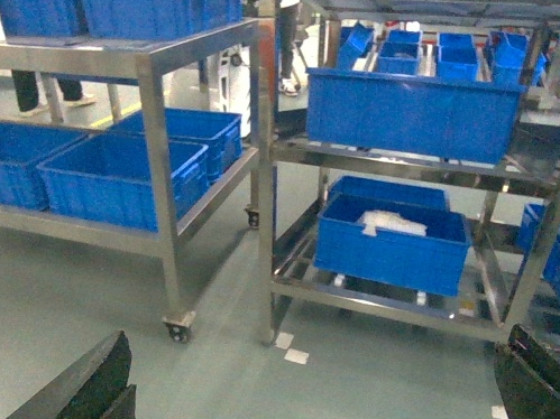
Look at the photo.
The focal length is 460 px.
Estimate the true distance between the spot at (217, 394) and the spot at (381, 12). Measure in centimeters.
122.6 cm
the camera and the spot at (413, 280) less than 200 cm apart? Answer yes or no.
yes
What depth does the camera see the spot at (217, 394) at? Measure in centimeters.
126.6 cm
